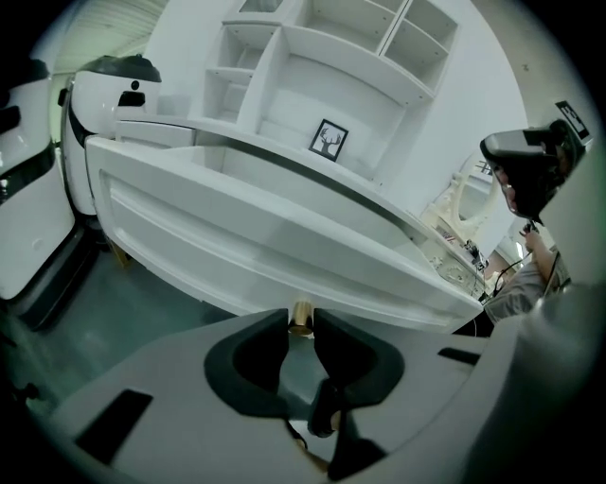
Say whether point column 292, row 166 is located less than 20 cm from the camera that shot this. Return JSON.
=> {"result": false}
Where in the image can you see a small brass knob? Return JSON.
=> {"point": [300, 319]}
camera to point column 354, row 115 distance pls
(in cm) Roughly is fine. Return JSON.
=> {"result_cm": 61}
